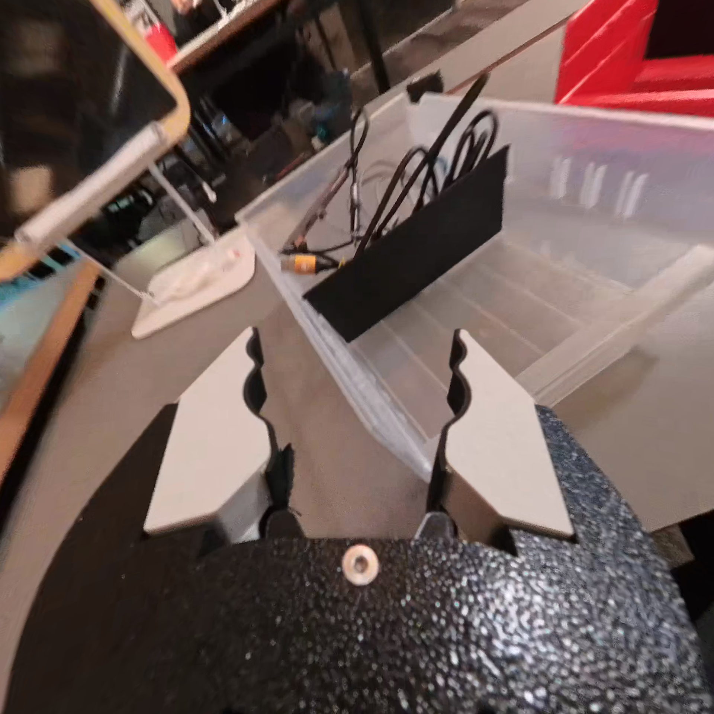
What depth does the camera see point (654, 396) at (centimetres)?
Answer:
I'd estimate 17.8cm.
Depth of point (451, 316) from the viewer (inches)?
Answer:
Point (451, 316) sits about 10.3in away.
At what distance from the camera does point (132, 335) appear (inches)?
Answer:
Roughly 18.6in.
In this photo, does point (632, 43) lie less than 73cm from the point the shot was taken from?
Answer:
yes
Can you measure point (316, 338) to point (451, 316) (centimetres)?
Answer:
About 12.9cm, straight-line.
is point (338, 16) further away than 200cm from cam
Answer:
yes
